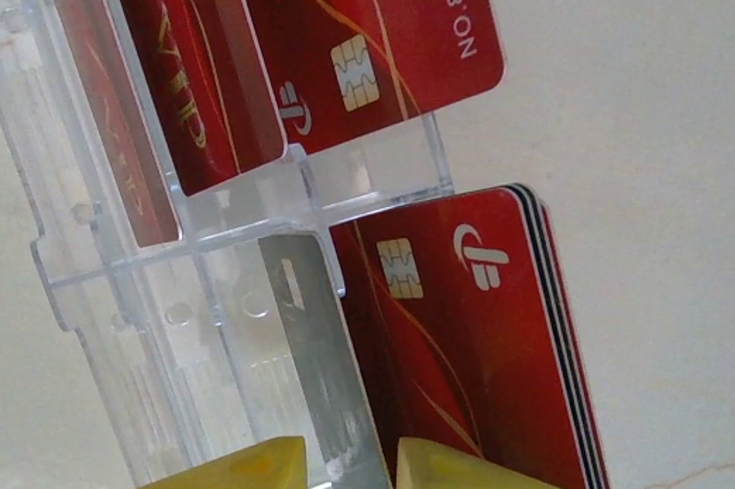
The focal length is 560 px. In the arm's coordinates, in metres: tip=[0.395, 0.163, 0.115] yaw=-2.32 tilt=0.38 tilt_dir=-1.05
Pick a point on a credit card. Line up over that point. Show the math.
Credit card: pixel (456, 306)
Spot straight below the gripper: (317, 333)
Gap right in the picture ≈ 0.014 m
Gap up in the picture ≈ 0.028 m
Picture right, in the arm's axes = (cos(yaw), sin(yaw)) = (cos(-2.32), sin(-2.32)) = (-0.681, -0.732)
Picture up, in the arm's axes = (-sin(yaw), cos(yaw)) = (0.732, -0.681)
Move = gap right × picture right + gap up × picture up = 0.014 × (-0.681, -0.732) + 0.028 × (0.732, -0.681) = (0.011, -0.029) m
Goal = tip + move = (0.395, 0.163) + (0.011, -0.029) = (0.406, 0.134) m
Length of the move = √(0.011² + (-0.029)²) = 0.031 m
Lined up to begin with (within 0.02 m)? 0.031 ≥ 0.02, so no
